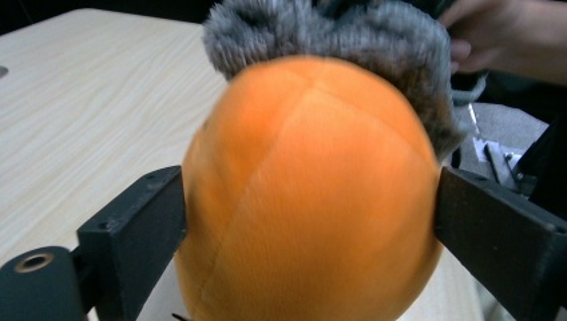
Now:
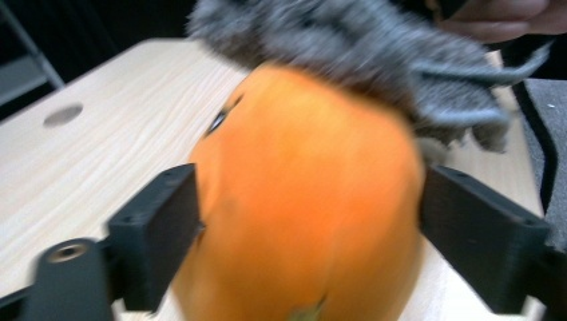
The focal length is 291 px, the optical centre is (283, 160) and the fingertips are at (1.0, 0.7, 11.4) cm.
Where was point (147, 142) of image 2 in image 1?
[100, 111]
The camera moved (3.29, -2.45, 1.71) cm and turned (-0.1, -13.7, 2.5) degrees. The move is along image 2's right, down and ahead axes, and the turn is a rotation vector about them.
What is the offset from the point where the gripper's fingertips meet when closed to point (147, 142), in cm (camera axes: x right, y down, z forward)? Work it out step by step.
Same point in image 1: (100, 111)
Lens distortion: small
With the camera's turn undone = (100, 111) rotated by (0.1, 13.7, -2.5) degrees = (184, 122)
Shift in x = 184 - 147 = 37 px
Pixels from centre = 184 - 283 = -99 px
Depth = (focal length × move right - pixels from centre × move ahead) / shift = (291 × 3.29 - (-99) × 1.71) / 37 = (957.39 - (-169.29)) / 37 = 1126.68 / 37 = 30.5 cm
Right of the camera = (x - centre x) × depth / focal length = (147 - 283) × 30.5 / 291 = -14.3 cm
Down from the camera = (y - centre y) × depth / focal length = (142 - 160) × 30.5 / 291 = -1.9 cm
Offset = (right, down, depth) - fingertips = (-14.3, -1.9, 30.5) - (1.0, 0.7, 11.4) = (-15.3, -2.6, 19.1) cm
Is that point where the fingertips would close? no
